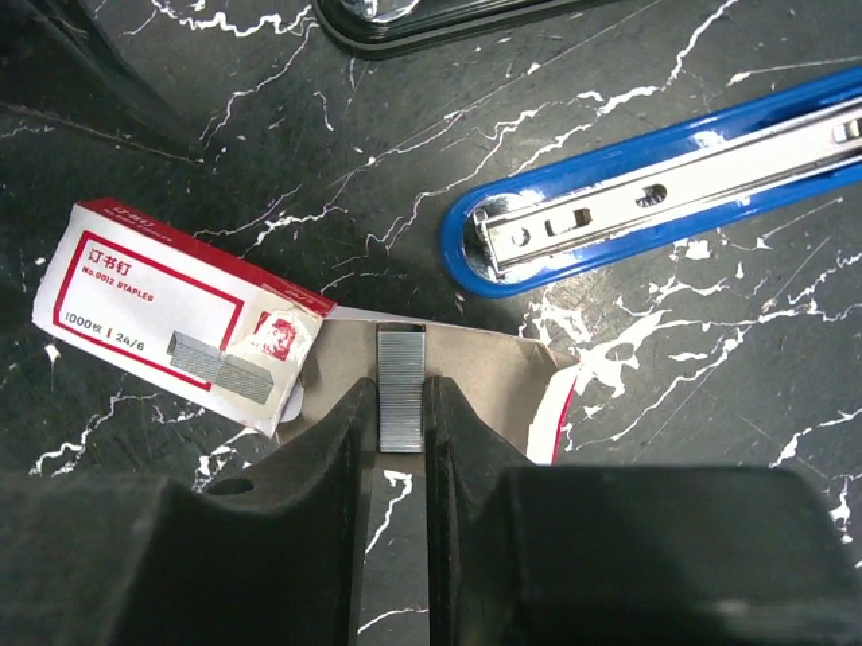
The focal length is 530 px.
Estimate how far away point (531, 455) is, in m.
0.148
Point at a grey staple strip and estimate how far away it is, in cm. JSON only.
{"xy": [399, 349], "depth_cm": 13.8}
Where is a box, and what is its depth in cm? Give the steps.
Pixel: (193, 319)
Edges: (54, 255), (299, 368)
Span in the image = √((299 - 54)² + (368 - 255)²) = 270 px
Real span ≈ 6.7 cm
Depth = focal length · real span / span in the image = 530 · 6.7 / 270 = 13.2 cm
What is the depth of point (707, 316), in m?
0.177
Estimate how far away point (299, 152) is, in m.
0.177
